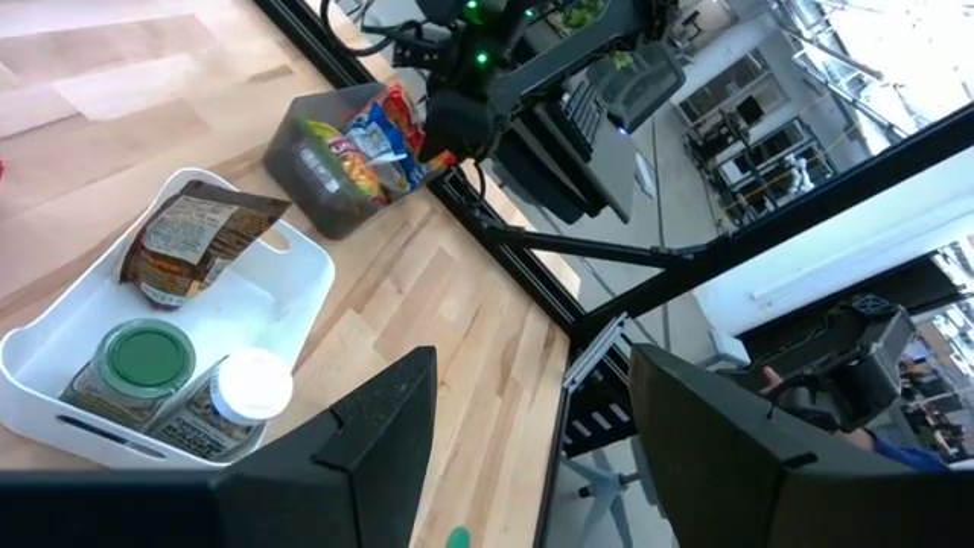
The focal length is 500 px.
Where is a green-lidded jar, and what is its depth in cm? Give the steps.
Pixel: (137, 372)
Edges: (98, 347), (166, 398)
Span in pixels = √((166 - 98)² + (398 - 347)²) = 85 px
Real span ≈ 4.0 cm
Distance = focal length × real span / span in pixels = 500 × 4.0 / 85 = 23.5 cm
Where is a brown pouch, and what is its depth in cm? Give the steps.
Pixel: (210, 219)
Edges: (165, 201), (228, 265)
Span in pixels = √((228 - 165)² + (265 - 201)²) = 90 px
Real span ≈ 6.1 cm
Distance = focal length × real span / span in pixels = 500 × 6.1 / 90 = 33.9 cm
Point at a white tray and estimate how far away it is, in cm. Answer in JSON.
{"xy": [259, 306], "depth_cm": 43.6}
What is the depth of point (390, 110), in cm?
54.7
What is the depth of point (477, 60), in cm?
48.9
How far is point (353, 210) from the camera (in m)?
0.516
